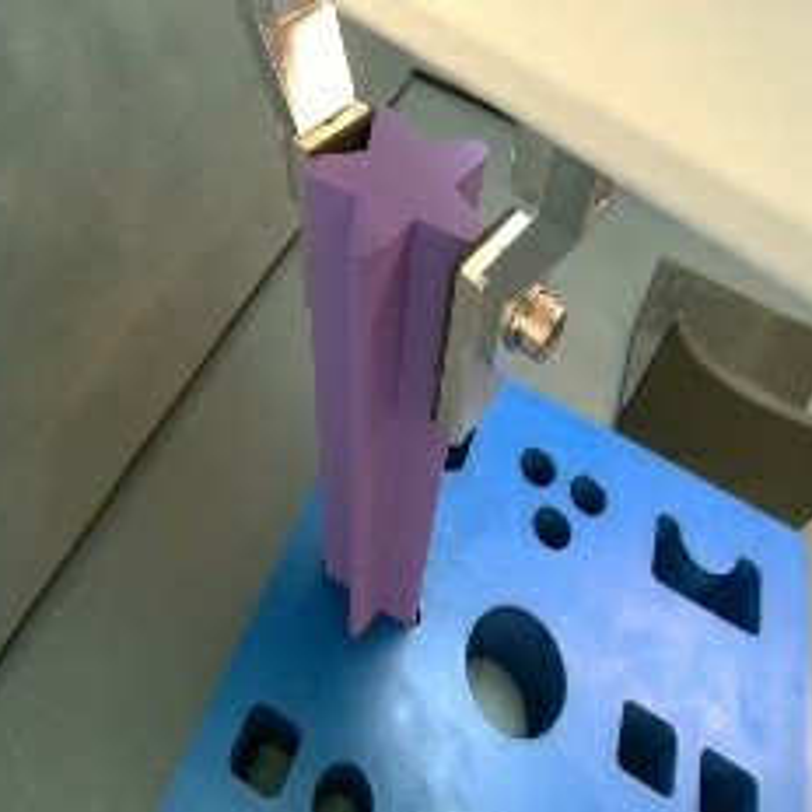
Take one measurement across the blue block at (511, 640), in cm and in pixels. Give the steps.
True span ≈ 25.4 cm
Edge pixels: (243, 640), (806, 640)
Apparent span = 806 − 243 = 563 px
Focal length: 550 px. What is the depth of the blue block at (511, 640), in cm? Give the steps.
Depth = focal length × true span ÷ apparent span = 550 × 25.4 ÷ 563 = 24.8 cm
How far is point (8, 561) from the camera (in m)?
0.260
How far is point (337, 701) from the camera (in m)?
0.220
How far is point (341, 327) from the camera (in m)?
0.151
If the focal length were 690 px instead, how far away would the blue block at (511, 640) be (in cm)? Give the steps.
Depth = focal length × true span ÷ apparent span = 690 × 25.4 ÷ 563 = 31.1 cm
